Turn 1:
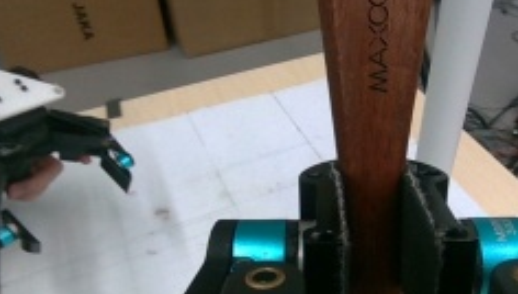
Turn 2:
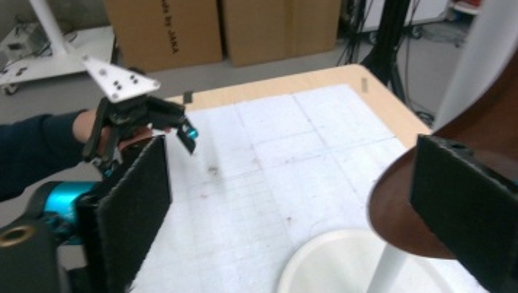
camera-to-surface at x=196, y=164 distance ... 0.54m
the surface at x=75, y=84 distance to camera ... 1.99m
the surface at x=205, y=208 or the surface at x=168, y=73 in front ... the surface at x=205, y=208
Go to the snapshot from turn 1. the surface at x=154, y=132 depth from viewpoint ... 0.67m
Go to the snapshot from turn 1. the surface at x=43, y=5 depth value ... 1.85m
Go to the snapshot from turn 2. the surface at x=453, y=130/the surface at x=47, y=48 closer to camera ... the surface at x=453, y=130
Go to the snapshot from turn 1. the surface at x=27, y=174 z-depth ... 0.46m
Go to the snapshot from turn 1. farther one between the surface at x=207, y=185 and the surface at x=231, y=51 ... the surface at x=231, y=51
